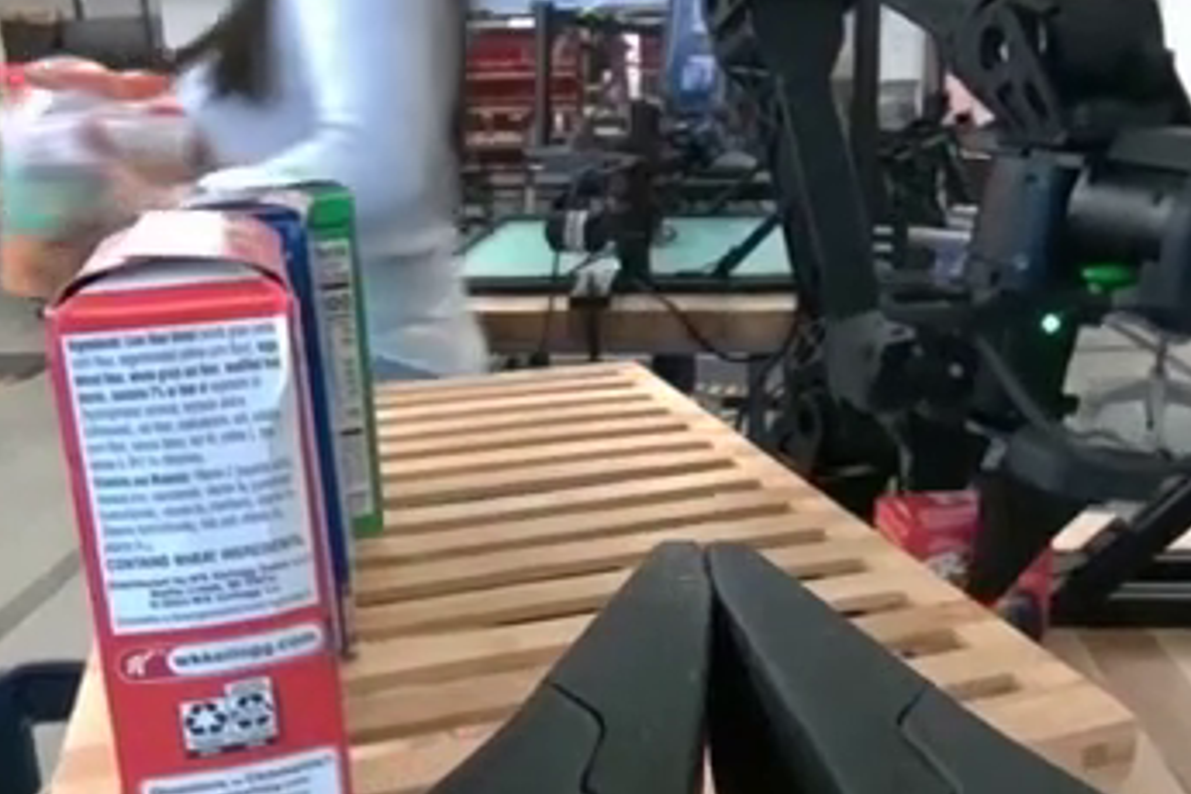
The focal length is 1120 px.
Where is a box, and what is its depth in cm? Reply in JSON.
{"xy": [177, 353], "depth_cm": 18.8}
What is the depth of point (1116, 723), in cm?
27.2
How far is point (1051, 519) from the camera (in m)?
0.501
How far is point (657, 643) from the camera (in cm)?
8.1
